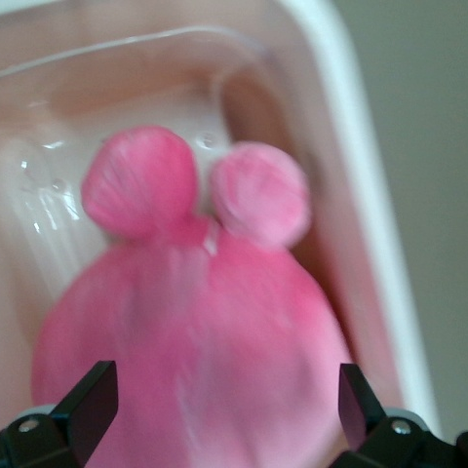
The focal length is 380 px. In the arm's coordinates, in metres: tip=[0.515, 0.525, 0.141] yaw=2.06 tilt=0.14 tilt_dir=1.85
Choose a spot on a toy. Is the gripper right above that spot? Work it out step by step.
Toy: at (220, 333)
Going straight down, the gripper lands at: (228, 350)
Gap right in the image ≈ -0.003 m
Gap up in the image ≈ 0.006 m
Image right, in the arm's axes = (cos(yaw), sin(yaw)) = (cos(2.06), sin(2.06)) = (-0.470, 0.883)
Image up, in the arm's axes = (-sin(yaw), cos(yaw)) = (-0.883, -0.470)
Move = gap right × image right + gap up × image up = -0.003 × (-0.470, 0.883) + 0.006 × (-0.883, -0.470) = (-0.004, -0.005) m
New position = tip + move = (0.515, 0.525) + (-0.004, -0.005) = (0.511, 0.520) m
Length of the move = √((-0.004)² + (-0.005)²) = 0.006 m
Lined up (within 0.02 m)? 0.006 < 0.02, so yes
